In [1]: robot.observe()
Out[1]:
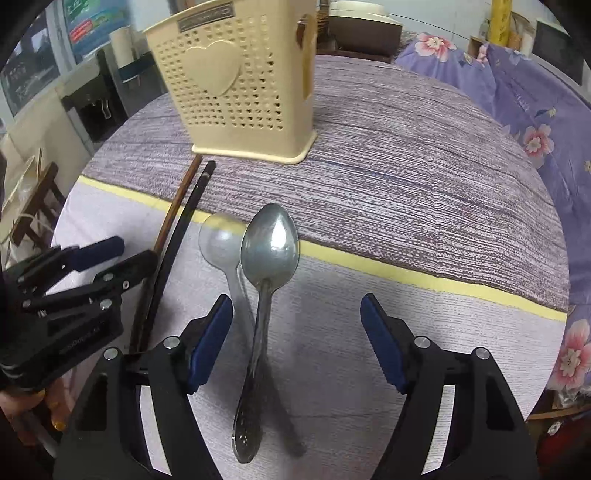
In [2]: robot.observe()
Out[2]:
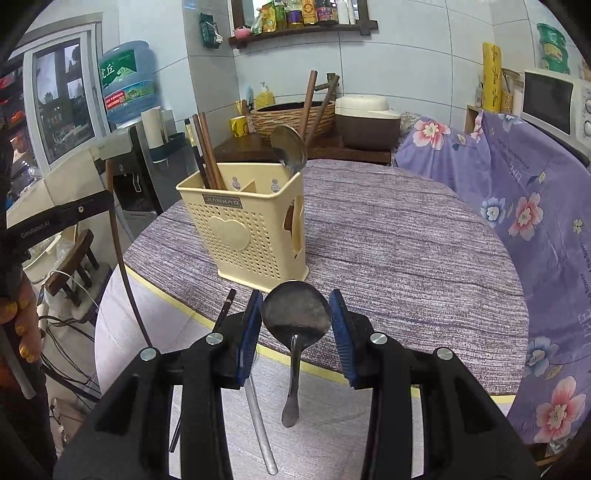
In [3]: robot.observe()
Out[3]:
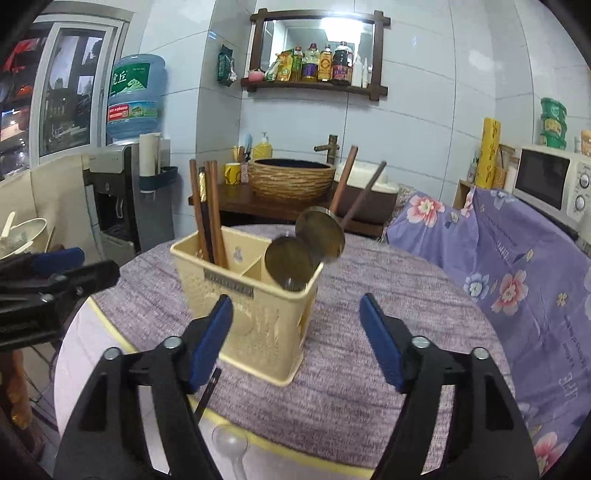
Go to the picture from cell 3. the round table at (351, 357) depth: 27.3 cm
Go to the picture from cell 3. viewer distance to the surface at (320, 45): 87.5 cm
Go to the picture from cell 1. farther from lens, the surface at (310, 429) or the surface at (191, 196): the surface at (191, 196)
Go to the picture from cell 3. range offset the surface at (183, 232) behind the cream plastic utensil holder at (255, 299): 87.5 cm
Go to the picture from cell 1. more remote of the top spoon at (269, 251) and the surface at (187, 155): the surface at (187, 155)
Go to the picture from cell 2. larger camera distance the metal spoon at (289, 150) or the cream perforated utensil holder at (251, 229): the cream perforated utensil holder
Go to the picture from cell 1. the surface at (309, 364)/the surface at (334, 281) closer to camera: the surface at (309, 364)
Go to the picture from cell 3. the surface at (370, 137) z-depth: 104.7 cm
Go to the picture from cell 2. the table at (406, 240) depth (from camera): 34.7 cm
